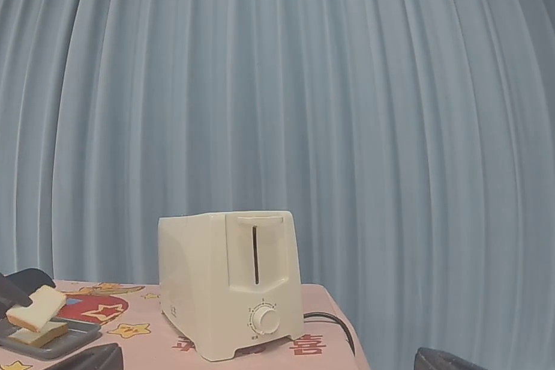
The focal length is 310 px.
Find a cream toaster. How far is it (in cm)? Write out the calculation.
Pixel: (229, 266)
Opposite edges: (224, 212), (235, 353)
Span in pixels = sqrt((235 - 224)^2 + (353 - 212)^2) = 141 px
Actual span ≈ 15.4 cm
Distance = focal length * actual span / span in pixels = 310 * 15.4 / 141 = 33.9 cm
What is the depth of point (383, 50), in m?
1.20
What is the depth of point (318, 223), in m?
1.21
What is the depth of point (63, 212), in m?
1.22
